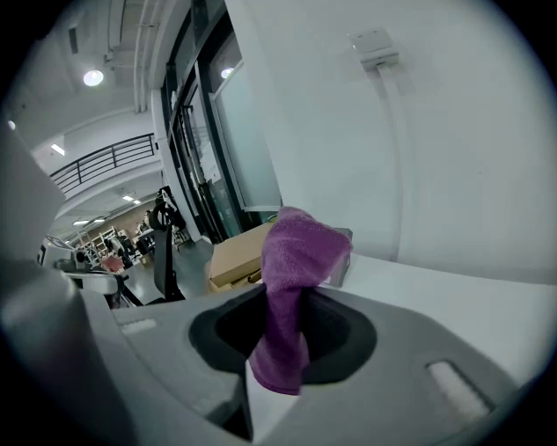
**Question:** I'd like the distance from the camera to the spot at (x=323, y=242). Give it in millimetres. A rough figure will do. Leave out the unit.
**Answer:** 99

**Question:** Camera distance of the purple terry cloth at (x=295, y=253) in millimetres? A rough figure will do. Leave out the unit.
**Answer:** 96

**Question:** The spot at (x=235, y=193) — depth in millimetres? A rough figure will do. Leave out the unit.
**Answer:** 1289

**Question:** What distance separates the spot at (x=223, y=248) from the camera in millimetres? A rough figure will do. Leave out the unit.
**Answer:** 489

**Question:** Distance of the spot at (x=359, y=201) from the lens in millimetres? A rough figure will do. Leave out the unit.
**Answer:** 307

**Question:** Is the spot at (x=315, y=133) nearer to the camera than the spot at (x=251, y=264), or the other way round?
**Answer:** spot at (x=315, y=133)

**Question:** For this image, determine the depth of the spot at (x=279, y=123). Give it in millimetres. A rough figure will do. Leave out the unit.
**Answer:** 343

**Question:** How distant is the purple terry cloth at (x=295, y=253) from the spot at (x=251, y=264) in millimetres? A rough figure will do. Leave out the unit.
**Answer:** 326

